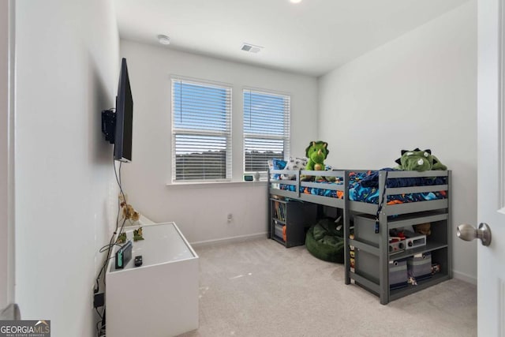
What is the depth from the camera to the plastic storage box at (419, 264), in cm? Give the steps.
Edge pixels: (417, 254), (417, 280)
Physical span across the line of sight ≈ 23.5 cm
Apparent span = 280 - 254 = 26 px
Focal length ≈ 230 px
Depth = focal length · physical span / apparent span = 230 · 23.5 / 26 = 207.9 cm
